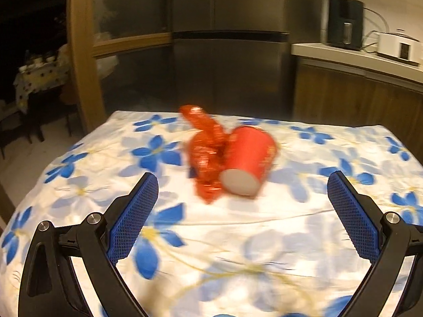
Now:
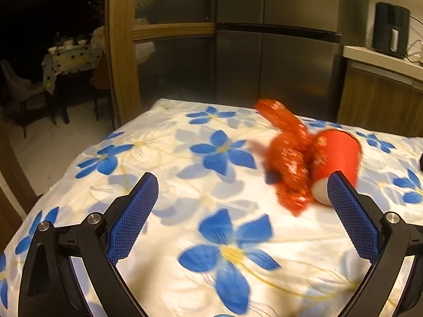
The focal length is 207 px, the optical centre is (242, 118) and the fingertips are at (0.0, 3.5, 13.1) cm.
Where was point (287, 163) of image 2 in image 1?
[198, 158]
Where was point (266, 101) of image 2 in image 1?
[186, 107]
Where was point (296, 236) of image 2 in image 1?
[205, 221]
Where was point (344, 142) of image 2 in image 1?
[252, 137]
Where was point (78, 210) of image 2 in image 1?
[45, 206]
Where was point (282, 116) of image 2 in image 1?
[200, 119]
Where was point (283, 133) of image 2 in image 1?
[199, 133]
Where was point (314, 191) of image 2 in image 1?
[222, 181]
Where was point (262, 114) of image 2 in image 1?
[186, 119]
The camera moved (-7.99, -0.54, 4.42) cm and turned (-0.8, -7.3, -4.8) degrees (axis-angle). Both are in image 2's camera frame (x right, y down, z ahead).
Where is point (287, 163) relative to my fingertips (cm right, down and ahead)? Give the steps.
In image 1: (198, 158)
Lens distortion: small
Corrected for the turn = (198, 158) rotated by (0.8, 7.3, 4.8) degrees = (222, 152)
Parallax in x = 222 - 287 = -65 px
Pixels from centre = 222 - 242 = -20 px
Depth = (focal length × move right - pixels from centre × move ahead) / parallax = (207 × (-7.99) - (-20) × 4.42) / (-65) = (-1653.93 - (-88.4)) / (-65) = -1565.53 / (-65) = 24.1 cm
Right of the camera ≈ 5.5 cm
Down from the camera ≈ 5.4 cm
From the fingertips = (right, down, depth) - fingertips = (5.5, 5.4, 24.1) - (0.0, 3.5, 13.1) = (5.5, 1.9, 11.0) cm
Would the fingertips close on that exact spot? no
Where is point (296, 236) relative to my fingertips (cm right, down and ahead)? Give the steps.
In image 1: (205, 221)
Lens distortion: too large to triangulate
Depth ≈ 17.9 cm
Right of the camera ≈ 5.5 cm
Down from the camera ≈ 11.9 cm
From the fingertips = (right, down, depth) - fingertips = (5.5, 11.9, 17.9) - (0.0, 3.5, 13.1) = (5.5, 8.4, 4.8) cm
Would the fingertips close on that exact spot? no
